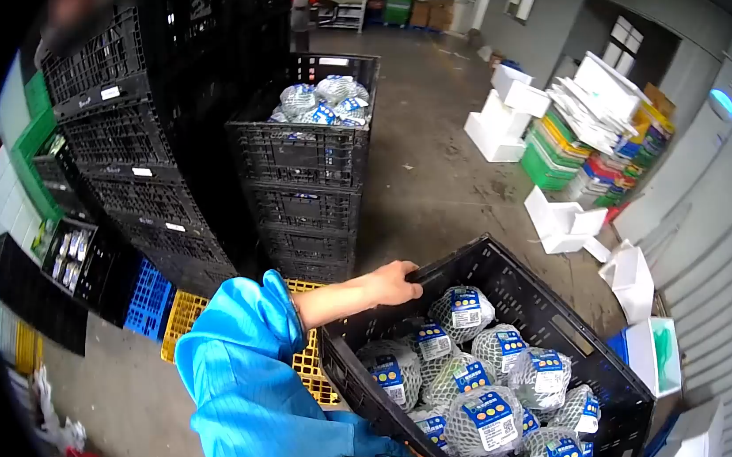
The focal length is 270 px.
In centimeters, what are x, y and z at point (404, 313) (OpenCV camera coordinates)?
(8.0, 18.2, 55.9)

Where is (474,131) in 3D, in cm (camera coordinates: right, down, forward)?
(127.8, -117.4, 293.8)

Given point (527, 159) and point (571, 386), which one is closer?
point (571, 386)

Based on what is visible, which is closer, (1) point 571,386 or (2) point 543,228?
(1) point 571,386

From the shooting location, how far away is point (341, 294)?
31.5 centimetres

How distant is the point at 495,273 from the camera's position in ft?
1.778

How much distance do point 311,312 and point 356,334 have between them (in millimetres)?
202

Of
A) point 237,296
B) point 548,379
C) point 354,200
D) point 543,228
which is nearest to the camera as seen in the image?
point 237,296

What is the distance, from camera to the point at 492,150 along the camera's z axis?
2.574 m

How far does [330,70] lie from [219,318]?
115.8 cm

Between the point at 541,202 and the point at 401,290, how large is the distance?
2166 mm

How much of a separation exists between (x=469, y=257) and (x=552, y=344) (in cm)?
28.8

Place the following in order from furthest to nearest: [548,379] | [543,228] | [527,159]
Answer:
[527,159]
[543,228]
[548,379]

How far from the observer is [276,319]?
0.261m

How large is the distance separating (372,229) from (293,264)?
93.4cm

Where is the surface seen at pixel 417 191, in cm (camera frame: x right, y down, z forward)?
(42.2, -30.2, 219.9)

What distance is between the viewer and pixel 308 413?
0.210 m

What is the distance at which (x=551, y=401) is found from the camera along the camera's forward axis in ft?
1.054

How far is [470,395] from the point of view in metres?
0.347

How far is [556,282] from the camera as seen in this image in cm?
194.5

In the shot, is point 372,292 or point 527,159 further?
point 527,159

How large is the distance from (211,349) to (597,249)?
2928 millimetres

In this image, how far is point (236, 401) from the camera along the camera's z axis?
0.154 meters
